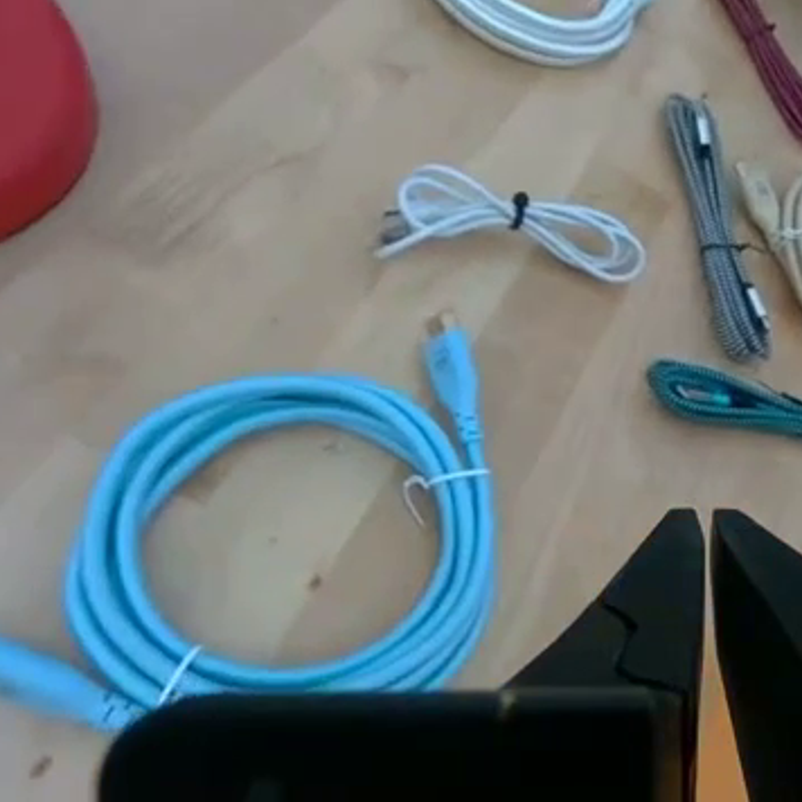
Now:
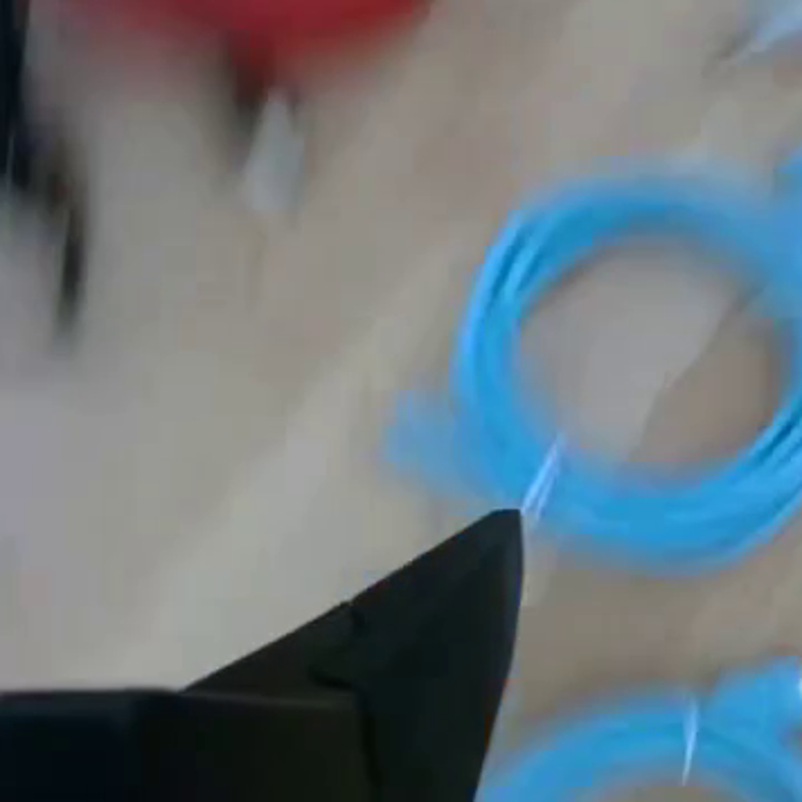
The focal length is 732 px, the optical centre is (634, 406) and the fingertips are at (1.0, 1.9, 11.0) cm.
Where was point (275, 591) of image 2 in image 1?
out of view
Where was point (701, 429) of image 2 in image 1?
[357, 609]
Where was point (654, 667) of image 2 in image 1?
out of view
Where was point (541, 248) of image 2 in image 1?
[172, 447]
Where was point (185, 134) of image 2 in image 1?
out of view
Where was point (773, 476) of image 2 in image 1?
[427, 644]
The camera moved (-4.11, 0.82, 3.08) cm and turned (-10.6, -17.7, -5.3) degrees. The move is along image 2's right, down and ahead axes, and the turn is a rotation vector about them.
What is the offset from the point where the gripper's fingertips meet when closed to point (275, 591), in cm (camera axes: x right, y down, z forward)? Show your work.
In image 1: out of view, so can't triangulate
Depth ~ 21.9 cm
Right of the camera = (x - centre x) * depth / focal length = (275 - 634) * 21.9 / 732 = -10.7 cm
Down from the camera = (y - centre y) * depth / focal length = (591 - 406) * 21.9 / 732 = 5.5 cm
Offset = (right, down, depth) - fingertips = (-10.7, 5.5, 21.9) - (1.0, 1.9, 11.0) = (-11.7, 3.6, 10.9) cm
Between the fingers? no
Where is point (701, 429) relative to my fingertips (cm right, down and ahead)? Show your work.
In image 1: (357, 609)
Lens distortion: small
With the camera's turn undone = (357, 609) rotated by (10.6, 17.7, 5.3) degrees = (590, 446)
Disparity in x = 590 - 701 = -111 px
Pixels from centre = 590 - 634 = -44 px
Depth = (focal length * move right - pixels from centre * move ahead) / disparity = (732 * (-4.11) - (-44) * 3.08) / (-111) = (-3008.52 - (-135.52)) / (-111) = -2873 / (-111) = 25.9 cm
Right of the camera = (x - centre x) * depth / focal length = (701 - 634) * 25.9 / 732 = 2.4 cm
Down from the camera = (y - centre y) * depth / focal length = (429 - 406) * 25.9 / 732 = 0.8 cm
Offset = (right, down, depth) - fingertips = (2.4, 0.8, 25.9) - (1.0, 1.9, 11.0) = (1.4, -1.1, 14.9) cm
Between the fingers? no
